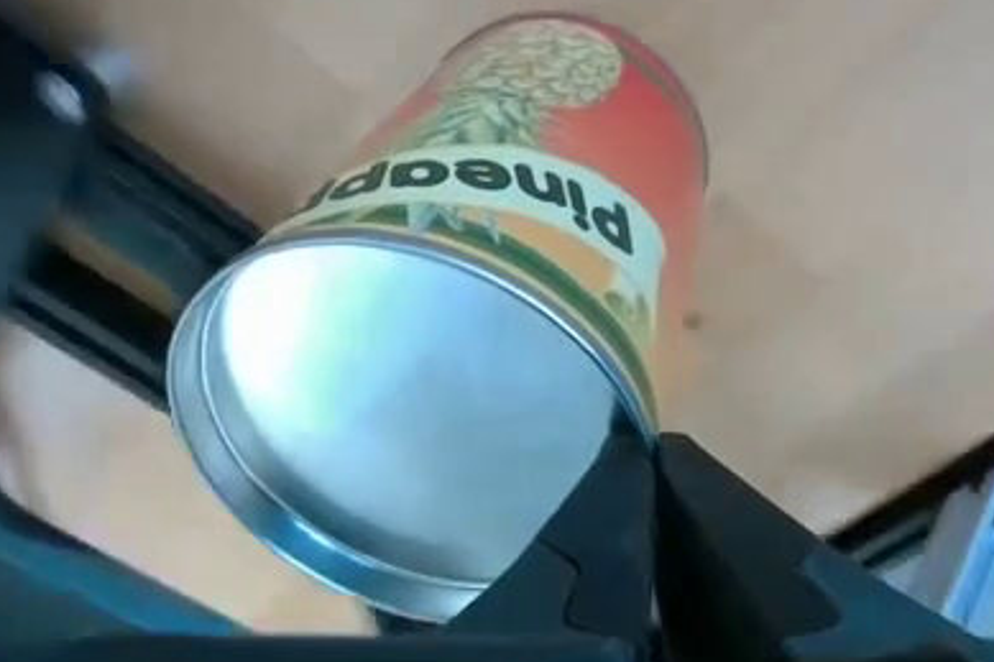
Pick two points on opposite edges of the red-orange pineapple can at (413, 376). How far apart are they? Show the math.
Actual span ~ 11.0 cm
Opposite edges: (253, 530), (694, 108)
Span in pixels = sqrt((694 - 253)**2 + (530 - 108)**2) = 610 px
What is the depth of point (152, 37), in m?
0.24
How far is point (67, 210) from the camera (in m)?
0.25
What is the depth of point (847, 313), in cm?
27.6
